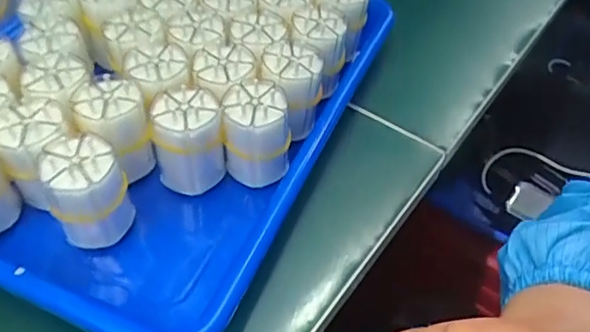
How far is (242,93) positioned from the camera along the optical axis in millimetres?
311

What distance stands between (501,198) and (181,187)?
19.22 inches

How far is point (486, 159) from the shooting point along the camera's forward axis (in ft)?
2.27

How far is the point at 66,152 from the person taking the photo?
278 mm

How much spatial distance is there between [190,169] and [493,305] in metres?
0.48

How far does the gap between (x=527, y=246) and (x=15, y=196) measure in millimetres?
290

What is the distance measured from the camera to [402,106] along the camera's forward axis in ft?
1.62

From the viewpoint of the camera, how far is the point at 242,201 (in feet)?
1.15

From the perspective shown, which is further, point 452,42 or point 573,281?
point 452,42

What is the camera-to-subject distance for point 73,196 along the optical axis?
0.872ft

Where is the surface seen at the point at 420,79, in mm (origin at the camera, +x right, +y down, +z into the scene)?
(100, -69, 429)

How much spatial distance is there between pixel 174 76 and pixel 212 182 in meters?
0.07

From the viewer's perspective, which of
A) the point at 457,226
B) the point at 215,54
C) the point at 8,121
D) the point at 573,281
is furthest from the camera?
the point at 457,226

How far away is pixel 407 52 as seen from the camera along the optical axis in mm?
374

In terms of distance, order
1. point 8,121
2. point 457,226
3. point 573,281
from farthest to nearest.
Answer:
point 457,226 → point 8,121 → point 573,281

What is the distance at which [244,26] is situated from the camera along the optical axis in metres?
0.36

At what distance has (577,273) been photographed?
264 mm

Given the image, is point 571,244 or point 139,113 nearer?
point 571,244

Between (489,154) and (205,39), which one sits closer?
(205,39)

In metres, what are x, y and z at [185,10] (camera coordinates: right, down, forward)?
(-0.075, -0.105, 0.366)

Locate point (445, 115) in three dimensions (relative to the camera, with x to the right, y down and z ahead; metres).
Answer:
(0.144, -0.048, 0.517)

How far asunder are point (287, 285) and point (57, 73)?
1.194 feet

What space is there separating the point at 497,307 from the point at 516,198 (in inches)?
5.41
